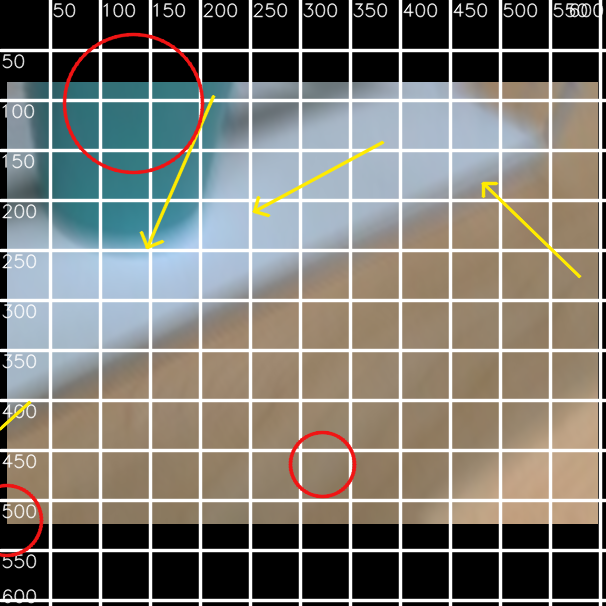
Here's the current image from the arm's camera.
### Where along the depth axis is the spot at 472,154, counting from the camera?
0.352 m

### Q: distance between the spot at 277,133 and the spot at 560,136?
0.161 m

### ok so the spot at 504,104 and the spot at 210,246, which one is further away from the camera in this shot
the spot at 504,104

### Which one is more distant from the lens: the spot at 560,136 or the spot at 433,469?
the spot at 560,136

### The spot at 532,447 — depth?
0.256 m

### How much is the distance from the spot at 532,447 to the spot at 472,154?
0.147 m

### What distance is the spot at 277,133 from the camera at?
0.333 m

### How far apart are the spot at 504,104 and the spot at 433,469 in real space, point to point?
0.248 m

